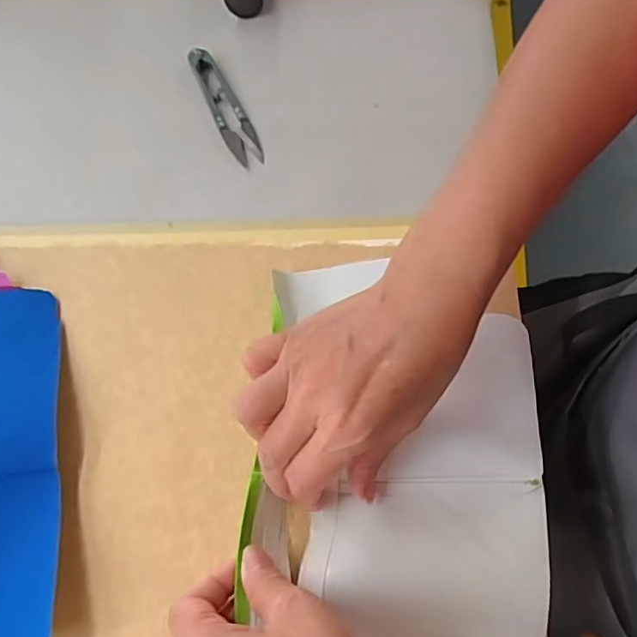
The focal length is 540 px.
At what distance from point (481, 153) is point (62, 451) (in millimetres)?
298

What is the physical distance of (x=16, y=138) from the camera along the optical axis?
1.518 feet

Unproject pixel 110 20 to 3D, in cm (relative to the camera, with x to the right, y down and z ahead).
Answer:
(-15.4, -22.2, 49.0)

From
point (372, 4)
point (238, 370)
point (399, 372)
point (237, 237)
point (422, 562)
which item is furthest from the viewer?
point (372, 4)

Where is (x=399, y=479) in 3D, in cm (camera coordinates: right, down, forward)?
(4.9, 9.7, 30.5)

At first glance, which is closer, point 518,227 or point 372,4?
point 518,227

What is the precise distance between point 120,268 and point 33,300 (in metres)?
0.057

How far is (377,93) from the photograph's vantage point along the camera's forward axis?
1.401 ft

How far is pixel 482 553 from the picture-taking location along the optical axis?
27.2cm

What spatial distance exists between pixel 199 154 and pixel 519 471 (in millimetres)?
313

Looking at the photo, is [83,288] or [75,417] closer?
[75,417]

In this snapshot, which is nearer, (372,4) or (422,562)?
(422,562)

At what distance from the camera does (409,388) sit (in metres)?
0.250

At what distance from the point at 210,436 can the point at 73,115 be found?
0.274 meters

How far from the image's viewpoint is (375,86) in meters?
0.427

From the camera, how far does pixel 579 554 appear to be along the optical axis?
1.051ft

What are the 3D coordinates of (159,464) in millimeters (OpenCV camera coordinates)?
(-95, 91, 333)

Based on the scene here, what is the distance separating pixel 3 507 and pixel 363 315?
0.776ft

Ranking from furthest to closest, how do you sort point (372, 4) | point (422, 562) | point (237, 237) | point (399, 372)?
point (372, 4) → point (237, 237) → point (422, 562) → point (399, 372)

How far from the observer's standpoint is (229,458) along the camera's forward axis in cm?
32.9

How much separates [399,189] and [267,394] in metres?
0.201

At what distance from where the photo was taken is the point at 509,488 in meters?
0.283

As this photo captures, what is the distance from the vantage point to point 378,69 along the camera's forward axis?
43.6cm
